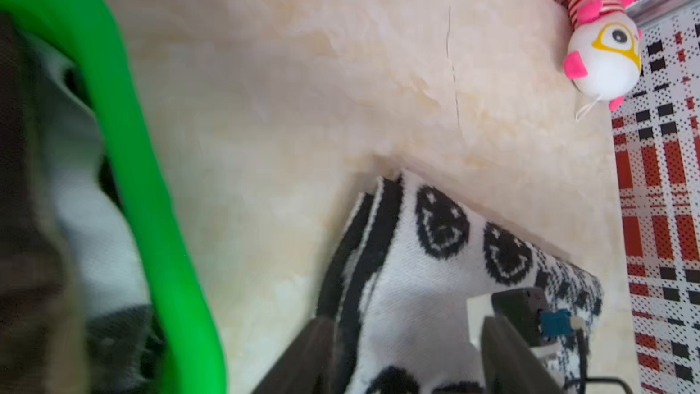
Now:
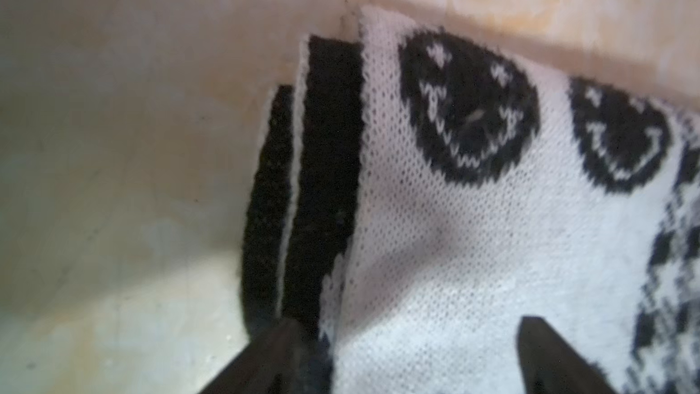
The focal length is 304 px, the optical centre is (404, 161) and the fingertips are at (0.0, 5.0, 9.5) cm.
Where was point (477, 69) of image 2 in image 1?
[446, 207]
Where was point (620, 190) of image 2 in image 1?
[503, 283]
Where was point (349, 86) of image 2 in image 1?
[396, 202]
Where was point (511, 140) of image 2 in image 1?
[455, 243]
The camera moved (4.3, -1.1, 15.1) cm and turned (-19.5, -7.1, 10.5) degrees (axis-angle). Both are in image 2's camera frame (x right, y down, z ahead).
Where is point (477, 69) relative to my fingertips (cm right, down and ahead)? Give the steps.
In image 1: (446, 207)
Lens distortion: small, but non-square pixels can throw off triangulation
Depth by eye ≈ 12.0 cm
Right of the camera ≈ 2.9 cm
Down from the camera ≈ -3.4 cm
From the fingertips = (right, down, depth) − fingertips = (2.9, -3.4, 12.0) − (0.0, 5.0, 9.5) = (2.9, -8.4, 2.5) cm
If I closed now, would that point be between the fingertips? no
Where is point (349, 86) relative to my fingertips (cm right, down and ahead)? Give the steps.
In image 1: (396, 202)
Lens distortion: small
With the camera's turn undone = (396, 202) rotated by (19.5, 7.1, -10.5) degrees = (432, 95)
Parallax in x = 432 − 349 = 83 px
Pixels from centre = 432 − 404 = 28 px
Depth = (focal length × move right − pixels from centre × move ahead) ÷ parallax = (304 × 4.3 − 28 × 15.1) ÷ 83 = (1307.2 − 422.8) ÷ 83 = 884.4 ÷ 83 = 10.7 cm
Right of the camera = (x − centre x) × depth ÷ focal length = (349 − 404) × 10.7 ÷ 304 = -1.9 cm
Down from the camera = (y − centre y) × depth ÷ focal length = (86 − 161) × 10.7 ÷ 304 = -2.6 cm
From the fingertips = (right, down, depth) − fingertips = (-1.9, -2.6, 10.7) − (0.0, 5.0, 9.5) = (-1.9, -7.6, 1.2) cm
If I closed now, would that point be between the fingertips? no
